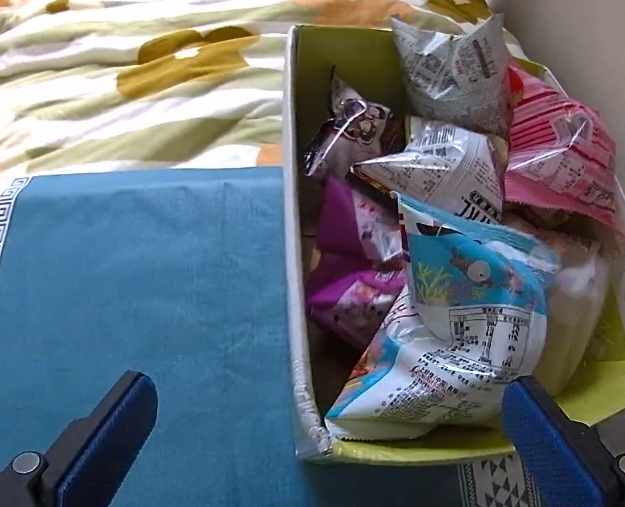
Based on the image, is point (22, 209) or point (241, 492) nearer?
point (241, 492)

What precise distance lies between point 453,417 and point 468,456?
0.020 metres

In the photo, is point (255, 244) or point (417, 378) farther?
point (255, 244)

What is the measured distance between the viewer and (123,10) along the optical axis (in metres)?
0.772

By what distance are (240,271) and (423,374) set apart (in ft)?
0.650

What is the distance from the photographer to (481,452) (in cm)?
15.8

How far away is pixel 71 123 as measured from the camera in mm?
626

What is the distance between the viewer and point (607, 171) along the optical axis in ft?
0.696

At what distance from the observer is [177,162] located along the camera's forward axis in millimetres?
600

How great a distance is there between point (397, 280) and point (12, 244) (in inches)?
13.65

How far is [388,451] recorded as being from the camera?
6.30 inches

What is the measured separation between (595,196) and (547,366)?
114 mm

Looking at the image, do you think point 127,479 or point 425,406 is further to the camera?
point 127,479

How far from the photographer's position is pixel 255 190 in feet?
1.207

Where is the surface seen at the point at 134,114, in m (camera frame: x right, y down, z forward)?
(-0.306, -0.238, 0.629)

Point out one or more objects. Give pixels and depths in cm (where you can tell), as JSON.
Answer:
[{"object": "teal patterned cloth", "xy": [165, 286], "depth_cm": 31.7}, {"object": "floral quilt", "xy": [64, 66], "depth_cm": 70.8}, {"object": "open cardboard box", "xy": [295, 200]}, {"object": "grey packet", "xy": [452, 66], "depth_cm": 26.6}]

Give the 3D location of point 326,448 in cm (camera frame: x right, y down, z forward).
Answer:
(0.5, 7.6, 14.8)

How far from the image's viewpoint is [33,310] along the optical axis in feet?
0.950
